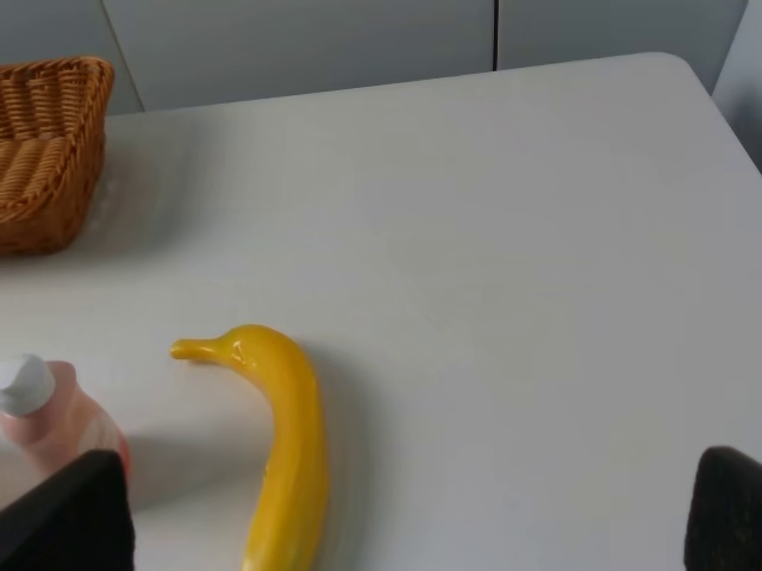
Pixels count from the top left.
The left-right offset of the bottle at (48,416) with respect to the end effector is 0.155 m to the left.
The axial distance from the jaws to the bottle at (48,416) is 0.201 m.
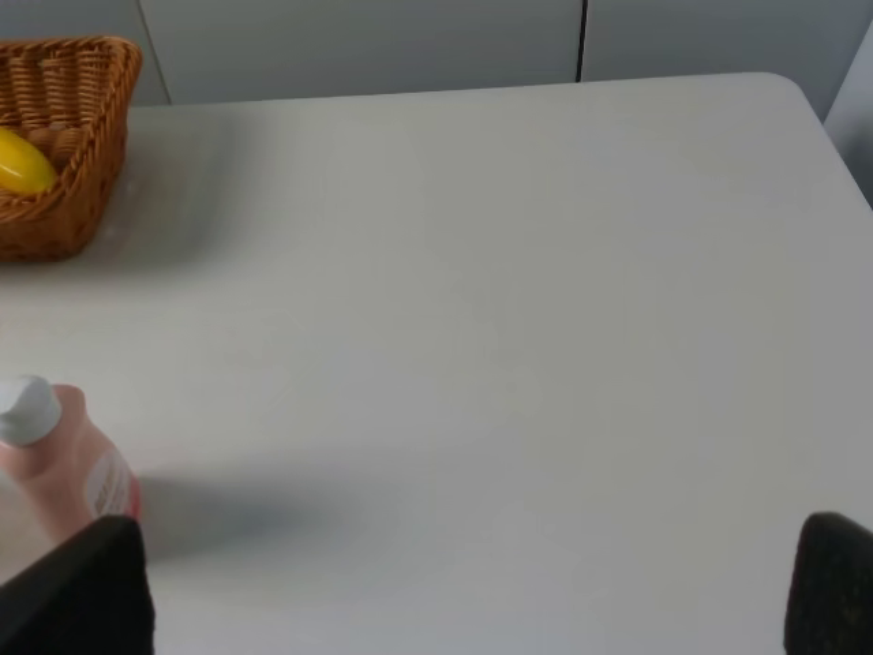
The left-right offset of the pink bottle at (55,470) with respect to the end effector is 0.155 m to the left.
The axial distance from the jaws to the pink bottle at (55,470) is 0.203 m.
